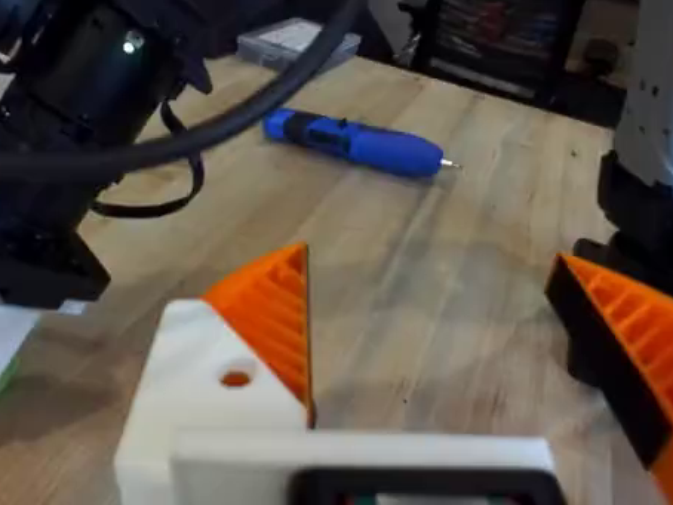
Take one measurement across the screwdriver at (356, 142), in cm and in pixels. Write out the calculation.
Actual size ≈ 4.4 cm
Edges: (352, 163), (361, 124)
Size in pixels = √((361 − 352)² + (163 − 124)²) = 40 px
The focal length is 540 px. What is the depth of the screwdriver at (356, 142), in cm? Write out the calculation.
Depth = focal length × actual size / size in pixels = 540 × 4.4 / 40 = 59.4 cm
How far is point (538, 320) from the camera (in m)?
0.438
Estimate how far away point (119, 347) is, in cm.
35.9
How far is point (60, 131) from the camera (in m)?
0.229
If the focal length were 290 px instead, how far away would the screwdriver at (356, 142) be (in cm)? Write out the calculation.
Depth = focal length × actual size / size in pixels = 290 × 4.4 / 40 = 31.9 cm
